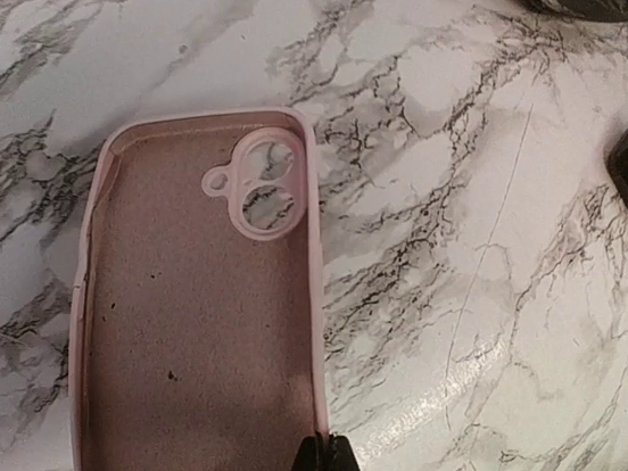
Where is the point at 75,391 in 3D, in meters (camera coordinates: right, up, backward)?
(-0.077, -0.049, -0.100)

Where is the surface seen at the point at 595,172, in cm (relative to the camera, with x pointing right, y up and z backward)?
(20.5, 4.9, -22.7)

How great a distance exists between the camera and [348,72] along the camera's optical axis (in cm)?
20.0

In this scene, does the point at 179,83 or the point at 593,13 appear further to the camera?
the point at 593,13

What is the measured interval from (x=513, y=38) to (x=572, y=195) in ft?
0.406

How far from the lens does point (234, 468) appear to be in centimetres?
9.7

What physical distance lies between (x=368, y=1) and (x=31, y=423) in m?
0.305

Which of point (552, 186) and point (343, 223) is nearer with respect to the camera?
point (343, 223)

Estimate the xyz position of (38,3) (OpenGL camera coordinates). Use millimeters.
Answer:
(-178, 152, -174)

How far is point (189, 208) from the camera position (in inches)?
4.81

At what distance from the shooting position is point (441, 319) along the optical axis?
184 millimetres

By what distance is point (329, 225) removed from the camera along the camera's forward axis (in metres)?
0.181

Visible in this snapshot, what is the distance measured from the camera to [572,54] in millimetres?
249

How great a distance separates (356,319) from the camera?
0.577 ft

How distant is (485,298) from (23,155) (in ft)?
0.846

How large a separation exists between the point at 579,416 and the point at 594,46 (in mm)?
316

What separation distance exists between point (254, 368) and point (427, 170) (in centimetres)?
14.0

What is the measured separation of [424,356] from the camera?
178 millimetres

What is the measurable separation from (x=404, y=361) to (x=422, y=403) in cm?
2.5

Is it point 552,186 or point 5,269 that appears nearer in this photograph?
point 5,269

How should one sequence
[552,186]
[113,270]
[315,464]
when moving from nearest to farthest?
[315,464], [113,270], [552,186]

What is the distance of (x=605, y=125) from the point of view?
24.0cm

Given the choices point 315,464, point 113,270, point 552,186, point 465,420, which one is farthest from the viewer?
point 552,186
